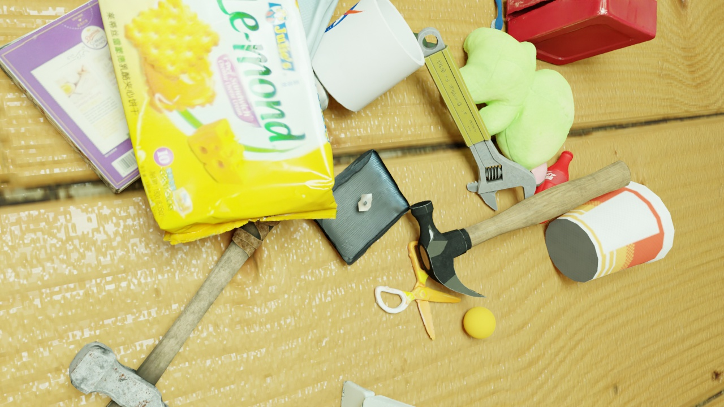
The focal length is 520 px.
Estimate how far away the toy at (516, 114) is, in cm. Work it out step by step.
Opposite edges: (464, 40), (562, 145)
Physical size across the line of sight ~ 18.8 cm
Size in the image = sqrt((562 - 464)**2 + (145 - 40)**2) = 144 px
Distance = focal length * physical size / size in the image = 520 * 18.8 / 144 = 67.9 cm
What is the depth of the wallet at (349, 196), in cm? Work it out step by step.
Opposite edges: (326, 235), (393, 178)
Physical size across the line of sight ~ 10.2 cm
Size in the image = sqrt((393 - 326)**2 + (235 - 178)**2) = 88 px
Distance = focal length * physical size / size in the image = 520 * 10.2 / 88 = 60.3 cm
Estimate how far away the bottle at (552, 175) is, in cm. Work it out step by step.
Opposite edges: (564, 150), (541, 191)
Physical size across the line of sight ~ 6.7 cm
Size in the image = sqrt((564 - 541)**2 + (191 - 150)**2) = 47 px
Distance = focal length * physical size / size in the image = 520 * 6.7 / 47 = 74.1 cm
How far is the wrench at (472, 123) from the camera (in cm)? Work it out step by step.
Opposite edges: (416, 34), (524, 198)
Physical size across the line of sight ~ 24.2 cm
Size in the image = sqrt((524 - 416)**2 + (198 - 34)**2) = 196 px
Distance = focal length * physical size / size in the image = 520 * 24.2 / 196 = 64.2 cm
